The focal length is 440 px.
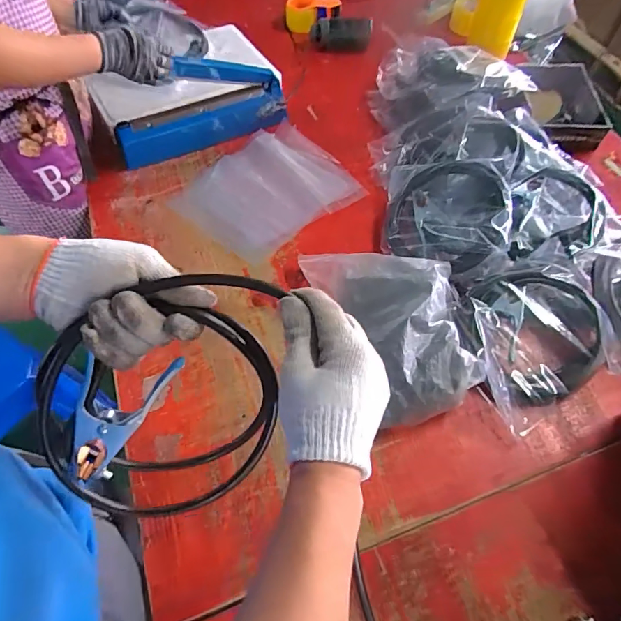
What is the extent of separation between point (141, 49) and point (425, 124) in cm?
59.3

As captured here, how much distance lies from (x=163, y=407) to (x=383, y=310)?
0.381m

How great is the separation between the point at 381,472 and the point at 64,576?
1.411ft

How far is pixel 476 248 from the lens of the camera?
0.783 m

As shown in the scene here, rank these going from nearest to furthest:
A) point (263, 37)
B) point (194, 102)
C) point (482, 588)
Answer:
point (482, 588) → point (194, 102) → point (263, 37)

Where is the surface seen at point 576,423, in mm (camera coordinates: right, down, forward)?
(426, 181, 710)

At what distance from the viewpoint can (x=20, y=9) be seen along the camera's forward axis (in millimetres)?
730

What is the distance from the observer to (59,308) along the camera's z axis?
360 mm

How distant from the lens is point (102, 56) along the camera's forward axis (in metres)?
0.720

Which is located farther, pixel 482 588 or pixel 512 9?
pixel 512 9

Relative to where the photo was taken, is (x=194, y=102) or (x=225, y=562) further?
(x=194, y=102)

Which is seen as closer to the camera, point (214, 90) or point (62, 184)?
point (62, 184)

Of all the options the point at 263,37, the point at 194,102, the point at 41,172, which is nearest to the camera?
the point at 41,172

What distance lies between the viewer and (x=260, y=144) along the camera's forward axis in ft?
3.365

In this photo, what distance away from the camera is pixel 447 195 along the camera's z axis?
2.898 ft

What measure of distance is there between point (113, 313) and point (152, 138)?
756mm

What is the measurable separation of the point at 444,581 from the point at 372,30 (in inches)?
52.38

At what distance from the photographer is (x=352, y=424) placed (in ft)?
1.052

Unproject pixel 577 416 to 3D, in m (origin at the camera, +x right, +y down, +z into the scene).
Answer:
(0.430, 0.171, 0.715)

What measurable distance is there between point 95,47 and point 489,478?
0.904 meters

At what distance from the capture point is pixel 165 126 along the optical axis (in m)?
0.983

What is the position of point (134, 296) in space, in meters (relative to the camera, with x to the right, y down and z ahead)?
(-0.140, -0.011, 0.353)

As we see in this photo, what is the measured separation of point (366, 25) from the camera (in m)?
1.211
